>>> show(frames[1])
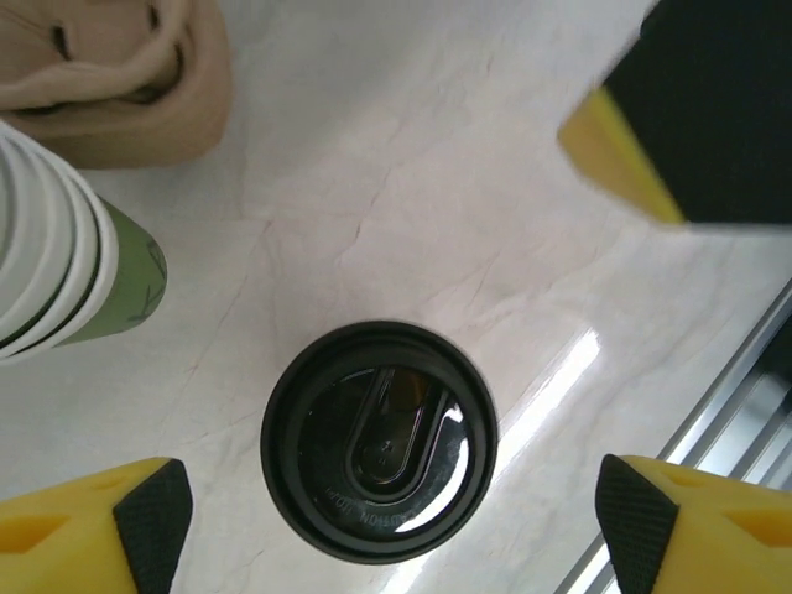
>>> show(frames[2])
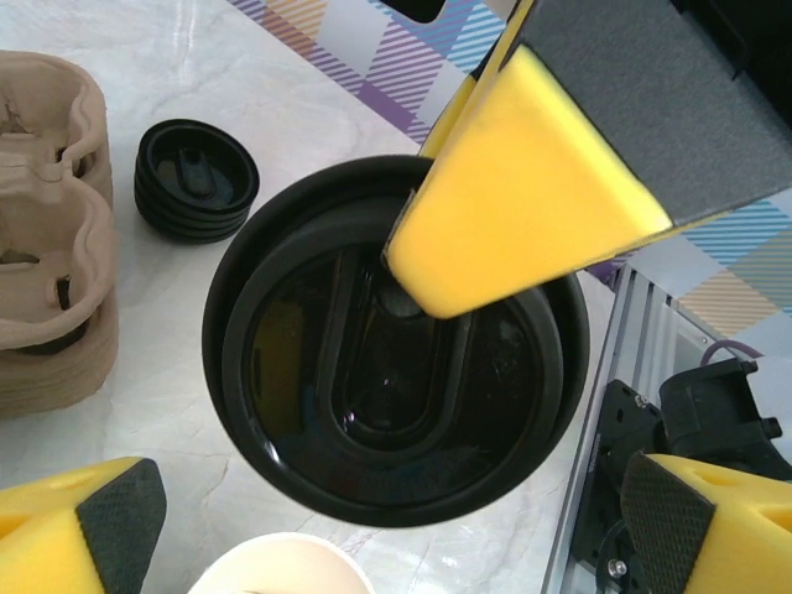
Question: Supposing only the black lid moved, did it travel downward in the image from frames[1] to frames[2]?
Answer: no

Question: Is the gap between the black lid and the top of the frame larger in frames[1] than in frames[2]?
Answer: yes

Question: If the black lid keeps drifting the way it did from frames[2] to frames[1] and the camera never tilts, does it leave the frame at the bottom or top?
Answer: bottom

